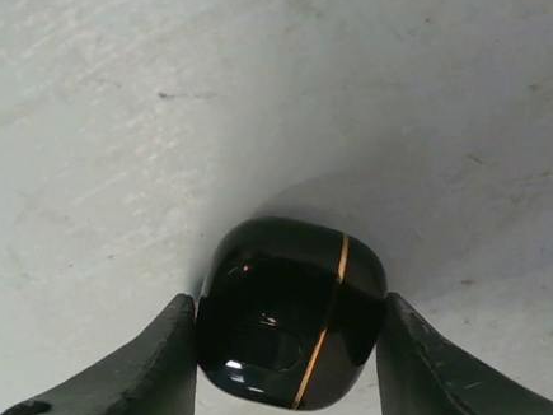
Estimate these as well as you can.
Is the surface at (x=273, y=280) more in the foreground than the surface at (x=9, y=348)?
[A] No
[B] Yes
B

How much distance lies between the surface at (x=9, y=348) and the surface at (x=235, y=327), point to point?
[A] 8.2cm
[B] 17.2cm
A

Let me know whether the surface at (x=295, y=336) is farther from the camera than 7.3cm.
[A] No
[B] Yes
B

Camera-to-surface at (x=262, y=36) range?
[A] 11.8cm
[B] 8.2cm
A

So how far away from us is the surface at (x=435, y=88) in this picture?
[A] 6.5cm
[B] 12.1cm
B

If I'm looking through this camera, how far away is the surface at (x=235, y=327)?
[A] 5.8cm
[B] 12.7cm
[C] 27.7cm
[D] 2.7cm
B

